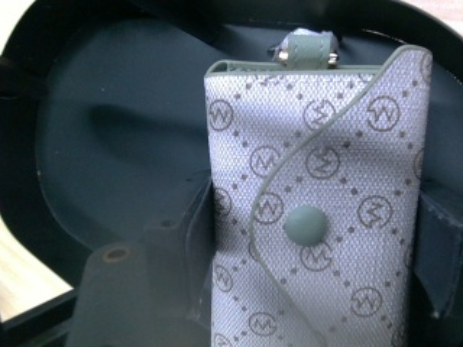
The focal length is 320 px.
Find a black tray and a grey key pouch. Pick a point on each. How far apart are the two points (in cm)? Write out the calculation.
Black tray: pixel (58, 181), depth ≈ 21.6 cm
Grey key pouch: pixel (319, 210), depth ≈ 8.0 cm
Offset across the image ≈ 16.2 cm
Depth offset = 21.6 - 8.0 = 13.6 cm
Straight-line distance = sqrt(offset across the image^2 + depth offset^2) = sqrt(16.2^2 + 13.6^2) = 21.2 cm
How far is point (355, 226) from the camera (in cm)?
8.0
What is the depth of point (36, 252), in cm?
17.7
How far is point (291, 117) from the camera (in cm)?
7.7
